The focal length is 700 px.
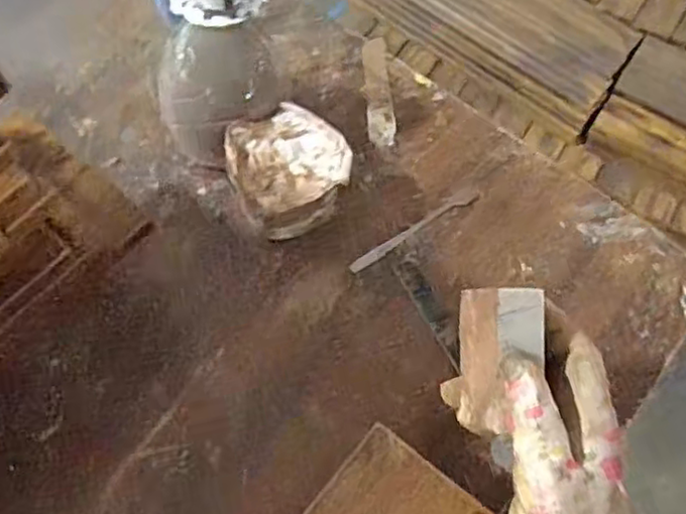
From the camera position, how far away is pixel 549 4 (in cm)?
128.1

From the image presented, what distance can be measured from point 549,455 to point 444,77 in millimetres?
1104

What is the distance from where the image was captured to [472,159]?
537 millimetres

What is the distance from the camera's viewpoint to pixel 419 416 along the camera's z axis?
1.462 ft

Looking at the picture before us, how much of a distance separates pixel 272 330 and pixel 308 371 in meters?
0.037

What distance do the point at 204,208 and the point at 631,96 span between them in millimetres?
977

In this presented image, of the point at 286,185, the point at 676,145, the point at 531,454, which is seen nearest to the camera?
the point at 531,454

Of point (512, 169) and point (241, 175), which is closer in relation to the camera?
point (241, 175)

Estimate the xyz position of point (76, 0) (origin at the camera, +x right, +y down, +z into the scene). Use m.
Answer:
(-0.224, -0.216, 0.585)

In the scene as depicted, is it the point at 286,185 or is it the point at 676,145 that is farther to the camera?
the point at 676,145

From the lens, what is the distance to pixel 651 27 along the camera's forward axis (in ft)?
4.165

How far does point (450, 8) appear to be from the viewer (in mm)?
1293

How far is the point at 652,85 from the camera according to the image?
4.033 feet

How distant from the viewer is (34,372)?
42.7 cm

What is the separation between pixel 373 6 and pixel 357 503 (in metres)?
1.171

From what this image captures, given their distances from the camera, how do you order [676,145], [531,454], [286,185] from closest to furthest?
1. [531,454]
2. [286,185]
3. [676,145]

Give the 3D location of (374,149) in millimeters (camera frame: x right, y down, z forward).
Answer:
(24, -82, 534)

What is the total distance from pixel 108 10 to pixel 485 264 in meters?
0.377

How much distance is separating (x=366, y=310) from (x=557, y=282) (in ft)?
0.450

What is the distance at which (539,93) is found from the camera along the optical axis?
1249 mm

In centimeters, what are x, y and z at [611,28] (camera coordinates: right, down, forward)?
(49.1, -41.7, 126.8)

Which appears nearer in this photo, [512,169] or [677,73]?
[512,169]

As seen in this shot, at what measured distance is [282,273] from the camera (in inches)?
18.92
